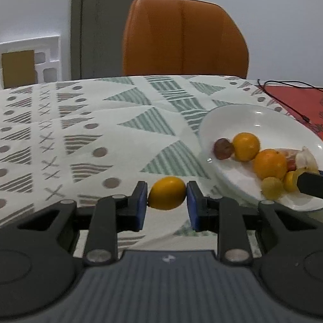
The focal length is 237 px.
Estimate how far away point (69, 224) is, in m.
0.08
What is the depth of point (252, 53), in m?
1.17
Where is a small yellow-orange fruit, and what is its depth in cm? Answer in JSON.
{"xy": [168, 190], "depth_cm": 13.7}
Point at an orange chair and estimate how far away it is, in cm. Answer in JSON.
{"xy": [185, 36], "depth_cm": 75.1}
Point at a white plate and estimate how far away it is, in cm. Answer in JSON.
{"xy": [234, 114], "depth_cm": 34.0}
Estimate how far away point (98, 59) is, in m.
1.57
